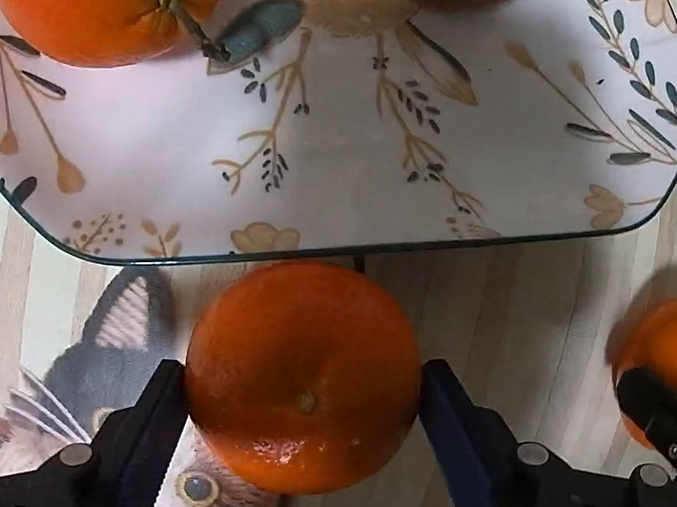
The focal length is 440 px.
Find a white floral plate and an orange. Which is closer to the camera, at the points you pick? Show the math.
White floral plate: at (360, 119), depth ≈ 13.7 cm
Orange: at (303, 364), depth ≈ 9.4 cm
Depths: 9.4 < 13.7
Closer to the camera: orange
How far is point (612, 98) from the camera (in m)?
0.136
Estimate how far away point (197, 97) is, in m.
0.136
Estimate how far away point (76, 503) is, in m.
0.058
